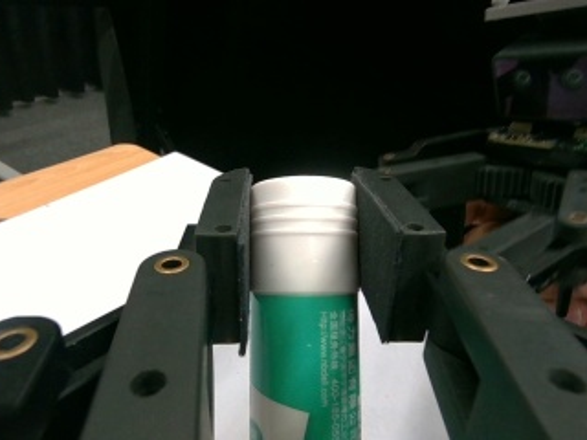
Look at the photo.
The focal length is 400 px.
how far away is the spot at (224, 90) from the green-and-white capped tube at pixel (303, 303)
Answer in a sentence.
Between the green-and-white capped tube at pixel (303, 303) and the spot at (224, 90), the distance is 1.18 m.
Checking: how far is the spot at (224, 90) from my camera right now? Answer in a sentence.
The spot at (224, 90) is at a depth of 1.17 m.
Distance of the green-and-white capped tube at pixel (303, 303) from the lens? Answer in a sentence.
The green-and-white capped tube at pixel (303, 303) has a depth from the camera of 0.08 m.
